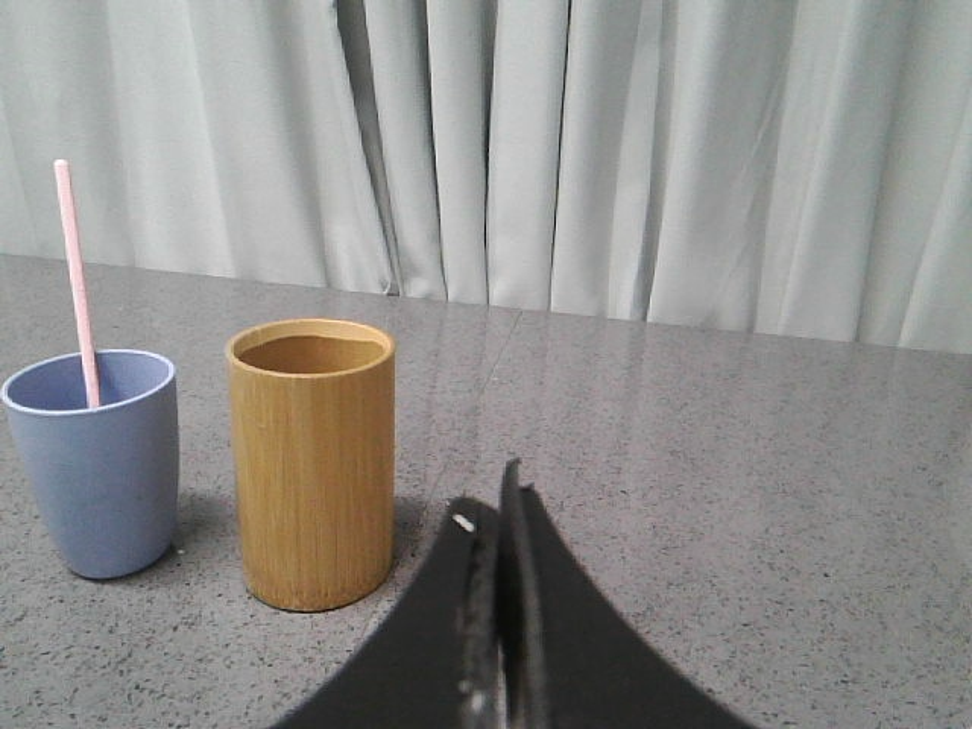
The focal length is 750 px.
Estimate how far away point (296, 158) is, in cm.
84.5
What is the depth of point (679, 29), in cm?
72.5
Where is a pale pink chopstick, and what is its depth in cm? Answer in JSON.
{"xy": [63, 173], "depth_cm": 35.9}
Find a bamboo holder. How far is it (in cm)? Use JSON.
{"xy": [312, 380], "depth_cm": 33.7}
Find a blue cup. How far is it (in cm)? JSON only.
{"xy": [99, 463], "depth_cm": 36.2}
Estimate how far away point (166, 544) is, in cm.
41.5
